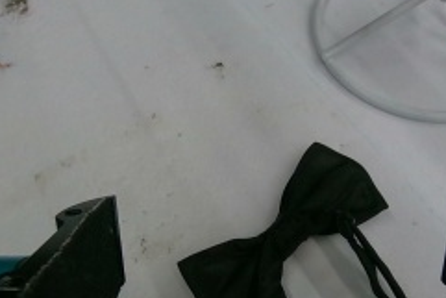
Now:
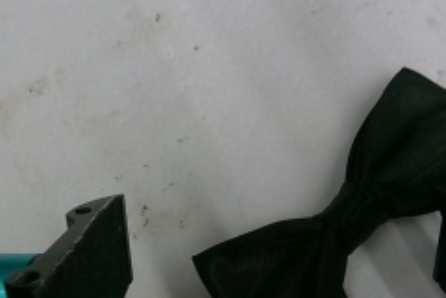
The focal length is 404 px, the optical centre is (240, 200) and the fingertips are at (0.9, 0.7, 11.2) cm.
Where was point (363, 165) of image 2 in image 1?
[290, 202]
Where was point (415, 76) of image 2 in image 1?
[322, 147]
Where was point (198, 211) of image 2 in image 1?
[181, 241]
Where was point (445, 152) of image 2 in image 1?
[342, 192]
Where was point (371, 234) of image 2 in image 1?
[297, 246]
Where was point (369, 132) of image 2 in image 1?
[293, 182]
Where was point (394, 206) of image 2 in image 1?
[310, 227]
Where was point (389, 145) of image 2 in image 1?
[306, 189]
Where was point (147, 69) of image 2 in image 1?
[146, 149]
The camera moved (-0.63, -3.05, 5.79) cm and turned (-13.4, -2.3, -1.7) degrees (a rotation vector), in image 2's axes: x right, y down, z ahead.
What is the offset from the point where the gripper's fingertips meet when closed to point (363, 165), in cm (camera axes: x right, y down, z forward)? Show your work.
Match in image 1: (290, 202)
Lens distortion: small
Corrected for the turn = (290, 202) rotated by (13.4, 2.3, 1.7) degrees = (310, 107)
Parallax in y = 107 − 165 = -58 px
Pixels from centre = 107 − 200 = -93 px
Depth = (focal length × move down − pixels from centre × move ahead) ÷ parallax = (404 × (-3.05) − (-93) × 5.79) ÷ (-58) = (-1232.2 − (-538.47)) ÷ (-58) = -693.73 ÷ (-58) = 12.0 cm
Right of the camera = (x − centre x) × depth ÷ focal length = (363 − 240) × 12.0 ÷ 404 = 3.7 cm
Down from the camera = (y − centre y) × depth ÷ focal length = (165 − 200) × 12.0 ÷ 404 = -1.0 cm
From the fingertips = (right, down, depth) − fingertips = (3.7, -1.0, 12.0) − (0.9, 0.7, 11.2) = (2.8, -1.7, 0.8) cm
Between the fingers? maybe
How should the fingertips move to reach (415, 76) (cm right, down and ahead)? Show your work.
Match in image 1: (322, 147)
Lens distortion: small
Corrected for the turn = (322, 147) rotated by (13.4, 2.3, 1.7) degrees = (348, 48)
Parallax in x = 348 − 415 = -67 px
Pixels from centre = 348 − 240 = 108 px
Depth = (focal length × move right − pixels from centre × move ahead) ÷ parallax = (404 × (-0.63) − 108 × 5.79) ÷ (-67) = (-254.52 − 625.32) ÷ (-67) = -879.84 ÷ (-67) = 13.1 cm
Right of the camera = (x − centre x) × depth ÷ focal length = (415 − 240) × 13.1 ÷ 404 = 5.7 cm
Down from the camera = (y − centre y) × depth ÷ focal length = (76 − 200) × 13.1 ÷ 404 = -4.0 cm
From the fingertips = (right, down, depth) − fingertips = (5.7, -4.0, 13.1) − (0.9, 0.7, 11.2) = (4.8, -4.7, 1.9) cm
Between the fingers? no
